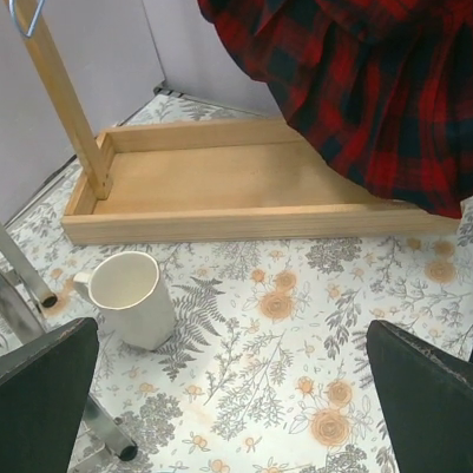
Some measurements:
What lateral offset do the fingertips have to make up to be aligned with the white cup at column 125, row 287? No need to be exact.
For the white cup at column 125, row 287: 5in left.
How far does the white cup at column 125, row 287 lie from the point of view of this shot? No need to be exact.
Roughly 22in.
